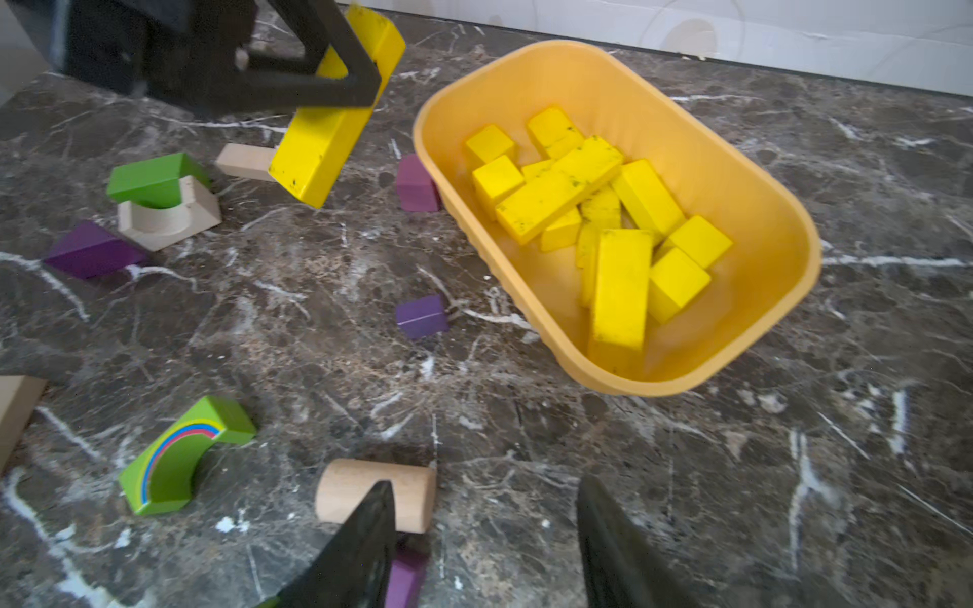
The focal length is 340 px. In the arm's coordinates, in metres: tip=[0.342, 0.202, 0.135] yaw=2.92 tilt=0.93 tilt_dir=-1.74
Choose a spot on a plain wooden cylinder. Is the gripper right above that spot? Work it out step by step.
Plain wooden cylinder: pixel (348, 490)
Where the gripper would land: (499, 490)
Error right in the picture ~ -0.081 m
Error up in the picture ~ 0.000 m
Picture right, in the arm's axes = (cos(yaw), sin(yaw)) = (cos(2.92), sin(2.92)) = (-0.976, 0.220)
Picture up, in the arm's axes = (-sin(yaw), cos(yaw)) = (-0.220, -0.976)
Move = error right * picture right + error up * picture up = -0.081 * (-0.976, 0.220) + 0.000 * (-0.220, -0.976) = (0.079, -0.018) m
Target = tip + move = (0.342, 0.202) + (0.079, -0.018) = (0.421, 0.184) m
Distance to move = sqrt(0.079**2 + (-0.018)**2) = 0.081 m
Lined up (within 0.02 m)? 0.081 >= 0.02, so no
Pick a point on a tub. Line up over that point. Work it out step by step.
Tub: pixel (779, 315)
Where the gripper would land: (499, 490)
Error right in the picture ~ 0.141 m
Error up in the picture ~ 0.074 m
Picture right, in the arm's axes = (cos(yaw), sin(yaw)) = (cos(2.92), sin(2.92)) = (-0.976, 0.220)
Picture up, in the arm's axes = (-sin(yaw), cos(yaw)) = (-0.220, -0.976)
Move = error right * picture right + error up * picture up = 0.141 * (-0.976, 0.220) + 0.074 * (-0.220, -0.976) = (-0.154, -0.041) m
Target = tip + move = (0.342, 0.202) + (-0.154, -0.041) = (0.188, 0.161) m
Distance to move = sqrt((-0.154)**2 + (-0.041)**2) = 0.159 m
Already lined up (within 0.02 m)? 0.159 >= 0.02, so no
